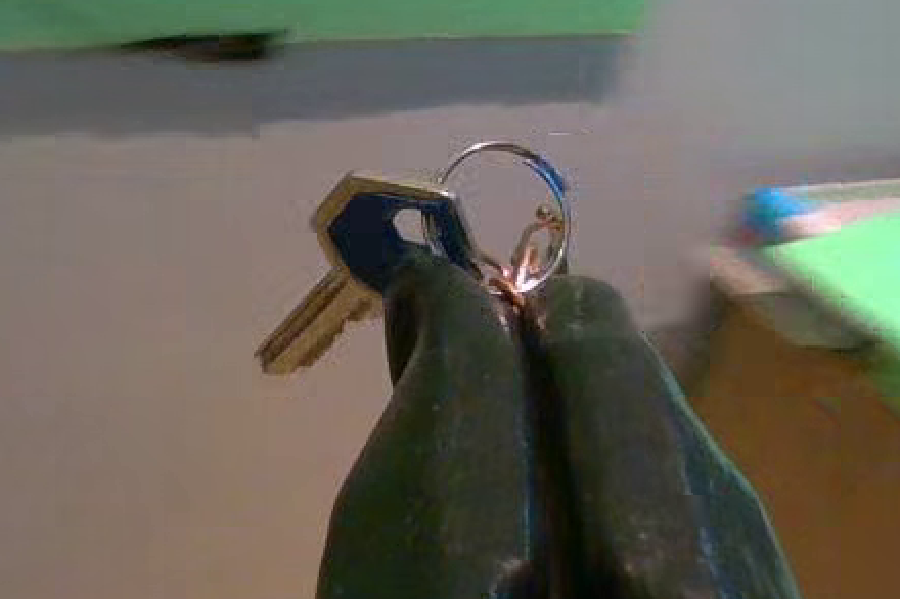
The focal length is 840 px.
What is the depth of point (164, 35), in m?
0.427
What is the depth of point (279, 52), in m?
0.465
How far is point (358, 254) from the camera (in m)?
0.110
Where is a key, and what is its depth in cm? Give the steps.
Pixel: (363, 244)
Endpoints: (317, 212), (377, 314)
Size in pixels = √((377 − 317)² + (314 − 212)²) = 118 px
Actual size ≈ 1.6 cm
Depth = focal length × actual size / size in pixels = 840 × 1.6 / 118 = 11.4 cm
